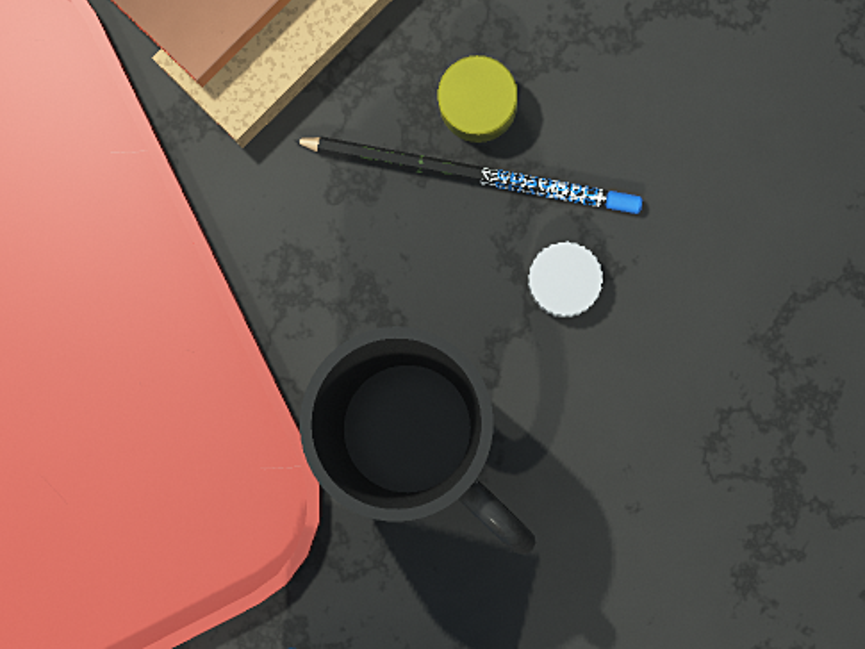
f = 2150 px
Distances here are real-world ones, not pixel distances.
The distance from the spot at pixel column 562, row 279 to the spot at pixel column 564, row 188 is 38 mm.
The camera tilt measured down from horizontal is 86°.
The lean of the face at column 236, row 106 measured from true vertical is 90°.
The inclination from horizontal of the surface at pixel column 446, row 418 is 0°.
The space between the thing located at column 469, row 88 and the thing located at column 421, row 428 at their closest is 90 mm.
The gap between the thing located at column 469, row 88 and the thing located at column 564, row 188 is 10 mm.
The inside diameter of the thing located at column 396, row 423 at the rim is 62 mm.
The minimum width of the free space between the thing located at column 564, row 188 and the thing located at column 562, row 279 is 18 mm.
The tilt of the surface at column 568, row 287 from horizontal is 0°.
